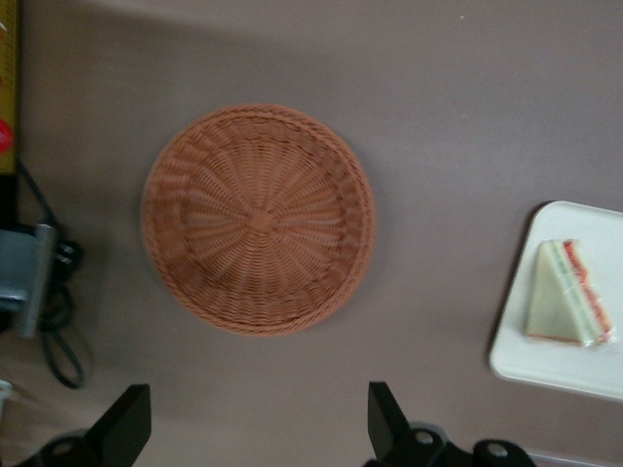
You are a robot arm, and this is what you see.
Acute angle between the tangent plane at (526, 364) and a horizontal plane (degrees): 0
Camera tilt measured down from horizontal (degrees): 81
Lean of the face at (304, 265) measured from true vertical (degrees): 87
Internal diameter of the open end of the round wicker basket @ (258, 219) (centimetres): 27.4
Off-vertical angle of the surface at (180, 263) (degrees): 39
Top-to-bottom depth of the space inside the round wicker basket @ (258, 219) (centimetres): 4.3
